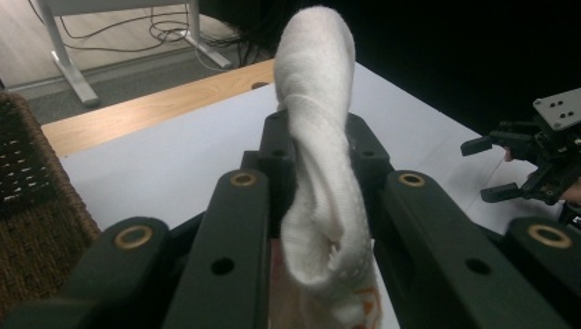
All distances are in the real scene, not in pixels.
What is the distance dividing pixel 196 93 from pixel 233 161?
0.203m

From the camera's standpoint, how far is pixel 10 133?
0.876 feet

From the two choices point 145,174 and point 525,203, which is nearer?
point 145,174

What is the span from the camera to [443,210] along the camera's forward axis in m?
0.068

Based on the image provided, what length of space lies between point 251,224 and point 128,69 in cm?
197.1

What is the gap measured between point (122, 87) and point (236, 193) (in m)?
1.795

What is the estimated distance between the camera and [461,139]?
56.0cm

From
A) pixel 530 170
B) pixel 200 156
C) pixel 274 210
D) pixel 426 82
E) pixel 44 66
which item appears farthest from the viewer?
pixel 44 66

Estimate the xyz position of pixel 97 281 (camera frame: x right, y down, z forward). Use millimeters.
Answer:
(-33, 20, 51)

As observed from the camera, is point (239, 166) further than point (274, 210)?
Yes

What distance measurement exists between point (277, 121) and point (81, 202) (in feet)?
0.574

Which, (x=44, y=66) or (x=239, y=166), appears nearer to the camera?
(x=239, y=166)

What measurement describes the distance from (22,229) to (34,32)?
2130mm

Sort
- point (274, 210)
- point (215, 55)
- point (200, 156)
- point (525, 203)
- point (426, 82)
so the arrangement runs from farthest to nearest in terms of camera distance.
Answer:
point (215, 55), point (426, 82), point (525, 203), point (200, 156), point (274, 210)

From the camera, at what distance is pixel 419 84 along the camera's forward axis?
90.4 cm

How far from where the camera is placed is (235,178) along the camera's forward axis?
8.1 centimetres

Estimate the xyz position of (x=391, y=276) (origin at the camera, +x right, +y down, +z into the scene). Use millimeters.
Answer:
(27, 30, 80)

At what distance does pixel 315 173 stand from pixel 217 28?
2.533 m

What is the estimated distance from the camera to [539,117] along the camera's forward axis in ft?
1.182

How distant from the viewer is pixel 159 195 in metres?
0.351

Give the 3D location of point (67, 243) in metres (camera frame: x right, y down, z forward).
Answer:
(-0.216, 0.076, 0.286)

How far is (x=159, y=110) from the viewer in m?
0.489

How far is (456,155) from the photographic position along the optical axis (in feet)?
1.702
